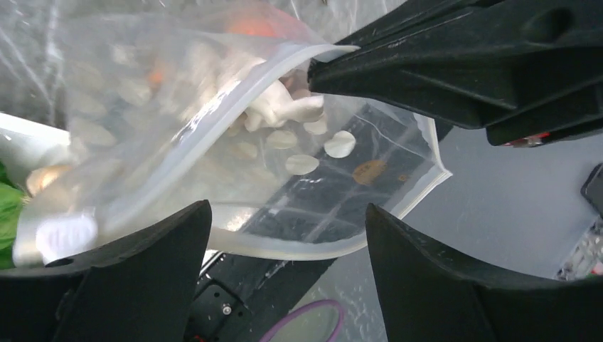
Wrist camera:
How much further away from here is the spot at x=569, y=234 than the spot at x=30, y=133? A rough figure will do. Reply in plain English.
The spot at x=569, y=234 sits deeper in the scene than the spot at x=30, y=133, by 14 inches.
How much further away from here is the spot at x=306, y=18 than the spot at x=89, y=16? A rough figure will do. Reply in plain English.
The spot at x=306, y=18 sits deeper in the scene than the spot at x=89, y=16, by 3 inches.
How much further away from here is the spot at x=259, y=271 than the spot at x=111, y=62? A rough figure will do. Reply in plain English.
The spot at x=259, y=271 sits deeper in the scene than the spot at x=111, y=62, by 3 inches.
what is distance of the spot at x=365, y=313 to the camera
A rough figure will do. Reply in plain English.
By my estimate, the spot at x=365, y=313 is 17 inches from the camera.
